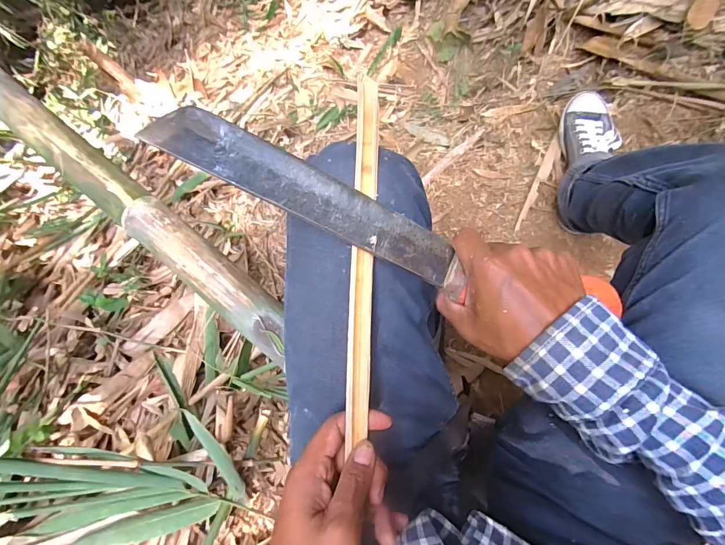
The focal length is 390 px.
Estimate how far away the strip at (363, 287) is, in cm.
30.8
